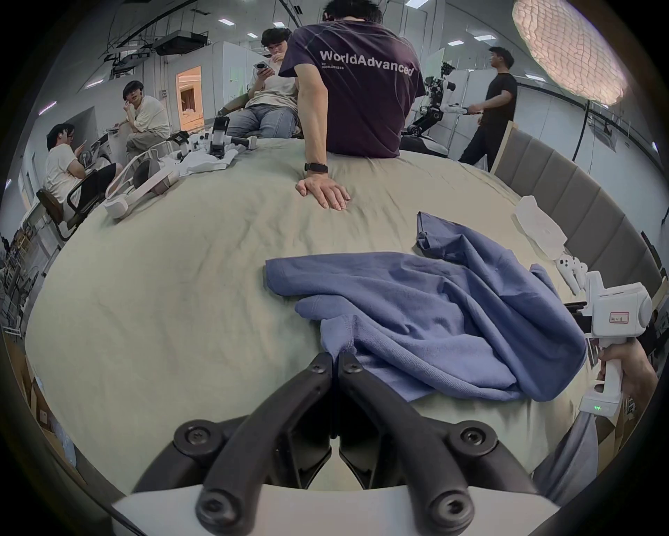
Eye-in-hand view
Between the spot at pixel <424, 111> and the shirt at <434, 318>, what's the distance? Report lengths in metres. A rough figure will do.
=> about 2.84 m
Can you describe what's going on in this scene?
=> A black gripper reaches over a bed with a pale green sheet, where a crumpled blue-purple cloth is lying. Someone in a dark printed T-shirt sits on the far edge with their back to the camera, and a hand at the right holds a white device. Several other people are sitting or standing around the large, brightly lit room behind.
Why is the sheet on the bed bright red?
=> The sheet isn't bright red; it's a pale green.
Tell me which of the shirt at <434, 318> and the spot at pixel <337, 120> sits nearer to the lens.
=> the shirt at <434, 318>
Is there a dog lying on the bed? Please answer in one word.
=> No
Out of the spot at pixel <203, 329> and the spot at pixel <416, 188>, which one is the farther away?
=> the spot at pixel <416, 188>
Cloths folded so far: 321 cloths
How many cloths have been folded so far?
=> So far, 321 cloths have been folded.
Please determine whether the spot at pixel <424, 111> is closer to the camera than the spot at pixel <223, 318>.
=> no
